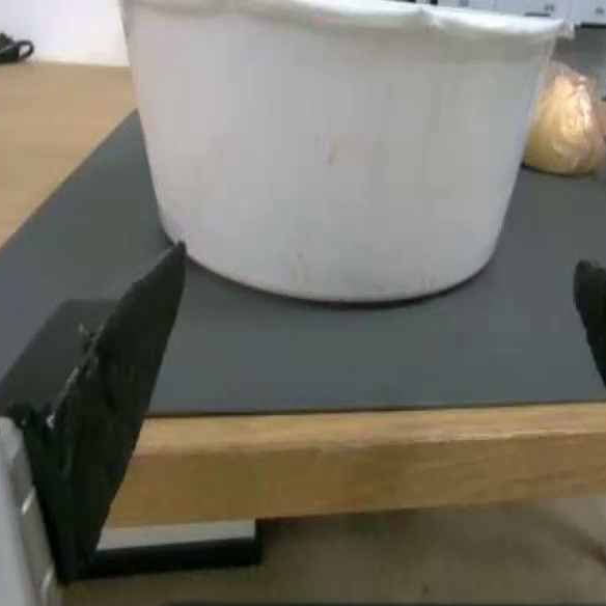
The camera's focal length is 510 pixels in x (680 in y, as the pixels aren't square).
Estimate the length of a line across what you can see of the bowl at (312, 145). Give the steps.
True span ≈ 17.6 cm
Edge pixels: (141, 126), (518, 168)
Span in the image = √((518 − 141)² + (168 − 126)²) = 379 px
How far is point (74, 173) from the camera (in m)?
0.335
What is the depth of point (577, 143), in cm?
41.6
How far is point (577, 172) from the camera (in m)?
0.426
